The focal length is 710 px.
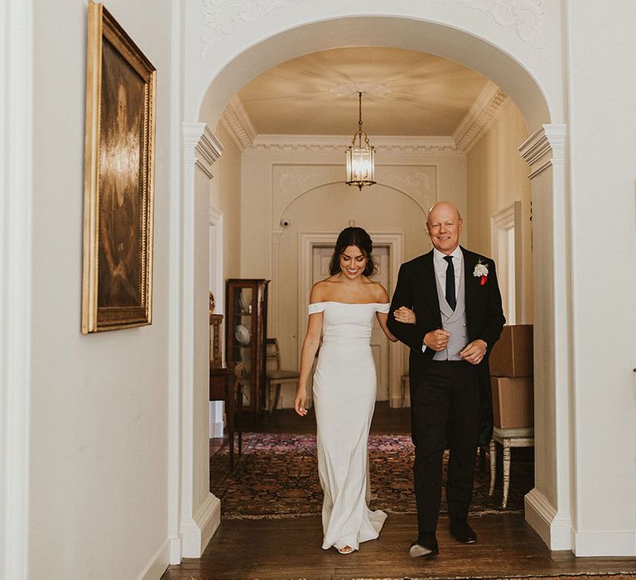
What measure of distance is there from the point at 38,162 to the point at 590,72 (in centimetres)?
276

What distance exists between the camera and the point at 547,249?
3719 millimetres

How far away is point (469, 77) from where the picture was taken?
21.1ft

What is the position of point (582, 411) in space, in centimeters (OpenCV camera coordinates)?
(130, 60, 348)

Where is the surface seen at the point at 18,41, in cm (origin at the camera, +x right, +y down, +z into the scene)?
(-76, -63, 180)

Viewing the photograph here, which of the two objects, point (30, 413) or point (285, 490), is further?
point (285, 490)

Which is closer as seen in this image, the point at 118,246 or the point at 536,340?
the point at 118,246

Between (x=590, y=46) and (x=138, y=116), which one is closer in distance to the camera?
(x=138, y=116)

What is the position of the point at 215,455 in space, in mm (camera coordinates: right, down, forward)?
(-863, 1393, 5977)

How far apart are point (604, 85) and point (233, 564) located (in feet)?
9.69

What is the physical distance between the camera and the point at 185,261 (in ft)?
11.6

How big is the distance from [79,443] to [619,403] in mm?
2569

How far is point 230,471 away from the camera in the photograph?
208 inches

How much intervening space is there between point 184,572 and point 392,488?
1915 mm

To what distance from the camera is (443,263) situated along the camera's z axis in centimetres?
368

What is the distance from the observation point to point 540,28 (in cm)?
362

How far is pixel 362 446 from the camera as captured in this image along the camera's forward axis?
3633 mm

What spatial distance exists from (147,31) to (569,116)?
206 centimetres

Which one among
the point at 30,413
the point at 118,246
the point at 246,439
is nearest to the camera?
the point at 30,413

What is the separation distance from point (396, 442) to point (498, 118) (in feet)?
10.7

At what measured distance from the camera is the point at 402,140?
8758mm

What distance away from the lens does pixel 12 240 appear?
1.79 m

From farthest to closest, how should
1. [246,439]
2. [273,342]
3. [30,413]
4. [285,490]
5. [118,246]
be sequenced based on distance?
[273,342], [246,439], [285,490], [118,246], [30,413]
